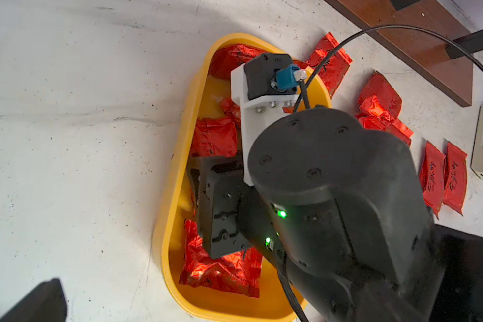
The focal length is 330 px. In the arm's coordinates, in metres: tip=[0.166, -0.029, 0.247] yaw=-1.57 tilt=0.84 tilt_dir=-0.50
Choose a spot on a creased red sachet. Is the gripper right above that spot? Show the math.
Creased red sachet: pixel (333, 72)
Where the gripper would land: (90, 234)
Offset right in the picture: about 0.286 m
Offset up in the picture: about 0.184 m
Picture right, in the arm's axes = (cos(yaw), sin(yaw)) = (cos(-1.57), sin(-1.57)) = (0.001, -1.000)
Picture up, in the arm's axes = (-sin(yaw), cos(yaw)) = (1.000, 0.001)
Move = offset right * picture right + offset up * picture up = 0.286 * (0.001, -1.000) + 0.184 * (1.000, 0.001) = (0.184, -0.286) m
Target = tip + move = (0.166, -0.029) + (0.184, -0.286) = (0.350, -0.315) m
Distance to move = sqrt(0.184^2 + (-0.286)^2) = 0.340 m
Lined up (within 0.02 m)? 0.340 >= 0.02, so no
